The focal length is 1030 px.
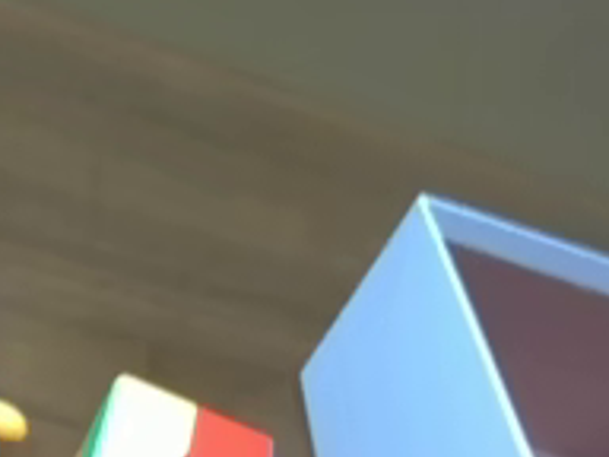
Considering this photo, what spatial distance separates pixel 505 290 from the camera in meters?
0.406

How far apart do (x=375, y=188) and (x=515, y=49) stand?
0.450ft

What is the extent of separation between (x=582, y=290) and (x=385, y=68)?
0.280 meters

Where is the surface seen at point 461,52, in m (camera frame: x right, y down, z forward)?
(0.087, -0.103, 0.663)

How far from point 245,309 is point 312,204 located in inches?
4.62

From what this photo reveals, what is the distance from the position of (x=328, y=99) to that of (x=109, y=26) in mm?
143

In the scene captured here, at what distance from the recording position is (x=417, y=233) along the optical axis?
36.9 centimetres

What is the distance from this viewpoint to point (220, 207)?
0.504 metres

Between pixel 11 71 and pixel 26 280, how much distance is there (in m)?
0.170

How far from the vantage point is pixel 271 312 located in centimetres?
45.1

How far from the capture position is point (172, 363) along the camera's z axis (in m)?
0.392

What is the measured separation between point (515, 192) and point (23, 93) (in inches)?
12.34

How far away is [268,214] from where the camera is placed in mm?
519

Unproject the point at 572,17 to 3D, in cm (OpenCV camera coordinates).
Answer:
(14.7, -12.0, 66.1)

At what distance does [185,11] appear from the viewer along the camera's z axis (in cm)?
61.9

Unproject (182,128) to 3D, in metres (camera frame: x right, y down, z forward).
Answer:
(-0.065, -0.053, 0.551)

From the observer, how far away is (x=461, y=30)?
655 millimetres

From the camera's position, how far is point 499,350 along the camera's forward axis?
1.387ft
